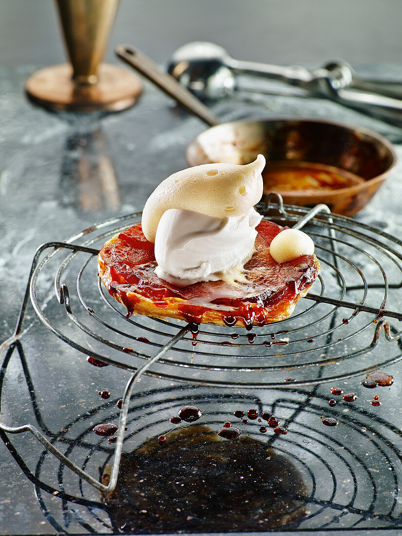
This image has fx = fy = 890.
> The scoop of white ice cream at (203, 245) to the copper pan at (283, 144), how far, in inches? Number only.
10.9
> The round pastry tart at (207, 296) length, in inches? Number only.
4.4
